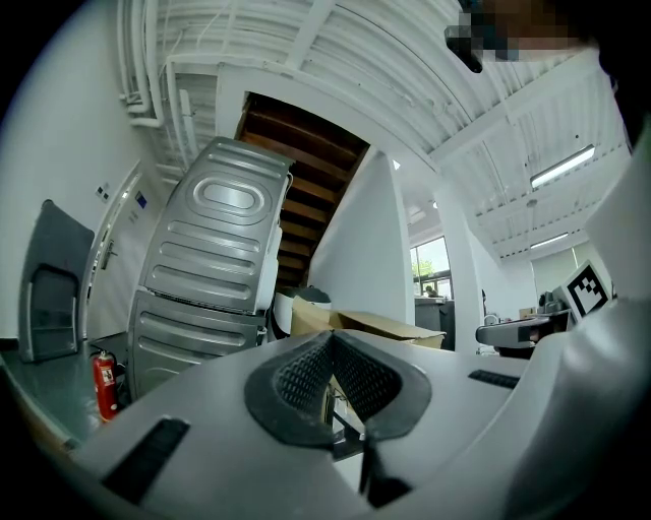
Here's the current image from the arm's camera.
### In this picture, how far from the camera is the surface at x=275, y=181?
about 27.5 inches

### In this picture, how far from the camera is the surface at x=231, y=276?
about 20.4 inches

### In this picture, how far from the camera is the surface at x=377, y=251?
about 46.2 inches

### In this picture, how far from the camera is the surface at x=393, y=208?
about 43.7 inches

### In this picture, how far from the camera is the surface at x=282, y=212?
about 65.5 inches

